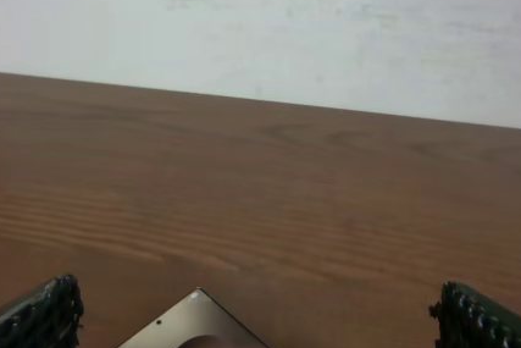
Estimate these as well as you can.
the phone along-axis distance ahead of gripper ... 10.3 cm
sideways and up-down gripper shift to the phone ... 4.5 cm to the left / 14.1 cm down
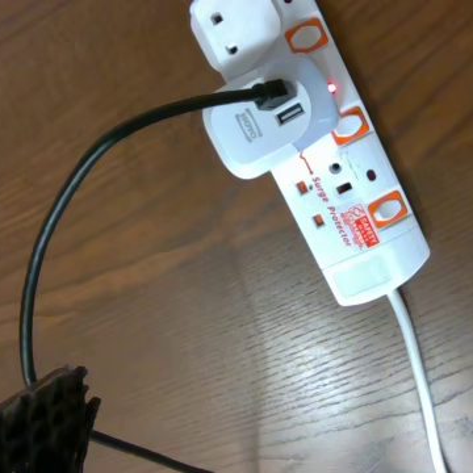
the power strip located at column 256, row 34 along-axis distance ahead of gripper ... 18.7 cm
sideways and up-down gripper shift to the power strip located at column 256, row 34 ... 1.5 cm to the left / 7.4 cm up
